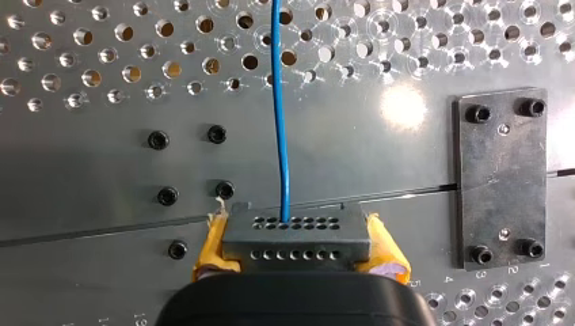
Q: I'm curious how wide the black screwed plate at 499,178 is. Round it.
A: about 0.05 meters
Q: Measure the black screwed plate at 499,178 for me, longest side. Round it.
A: about 0.10 meters
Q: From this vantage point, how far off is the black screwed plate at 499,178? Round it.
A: about 0.23 meters
